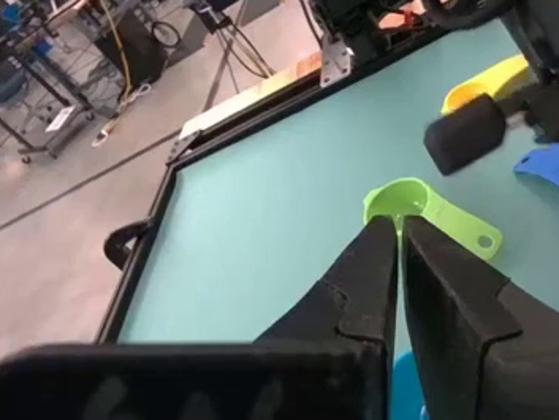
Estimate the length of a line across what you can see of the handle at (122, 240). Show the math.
Real span ≈ 6.6 cm
Edges: (110, 260), (135, 222)
Span in pixels = √((135 - 110)² + (260 - 222)²) = 45 px
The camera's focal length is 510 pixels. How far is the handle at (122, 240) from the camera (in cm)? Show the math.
Depth = focal length × real span / span in pixels = 510 × 6.6 / 45 = 74.8 cm
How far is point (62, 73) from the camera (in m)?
4.106
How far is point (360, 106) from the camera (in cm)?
68.7
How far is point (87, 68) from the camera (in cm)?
443.5
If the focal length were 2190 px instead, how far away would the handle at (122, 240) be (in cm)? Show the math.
Depth = focal length × real span / span in pixels = 2190 × 6.6 / 45 = 321.2 cm
